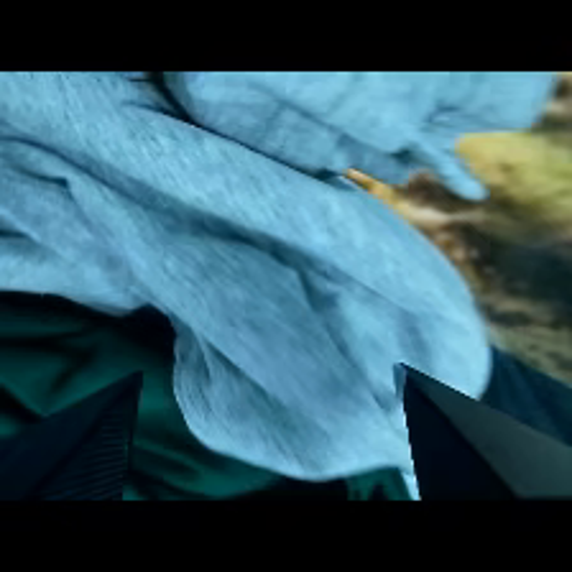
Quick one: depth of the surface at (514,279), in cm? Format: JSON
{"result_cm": 24.5}
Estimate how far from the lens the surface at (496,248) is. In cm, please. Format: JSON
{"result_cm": 23.7}
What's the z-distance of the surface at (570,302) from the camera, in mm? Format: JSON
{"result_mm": 248}
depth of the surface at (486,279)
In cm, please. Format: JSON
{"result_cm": 24.5}
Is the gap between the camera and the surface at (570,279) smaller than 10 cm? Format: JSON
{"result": false}
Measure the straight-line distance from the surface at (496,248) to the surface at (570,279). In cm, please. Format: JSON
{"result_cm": 3.4}
